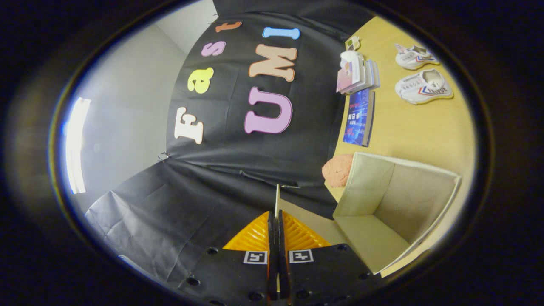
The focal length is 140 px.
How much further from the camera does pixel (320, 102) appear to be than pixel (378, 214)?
50.6 cm.
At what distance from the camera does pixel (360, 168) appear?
28.4 cm.
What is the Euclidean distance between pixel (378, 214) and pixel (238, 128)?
91.9 cm.
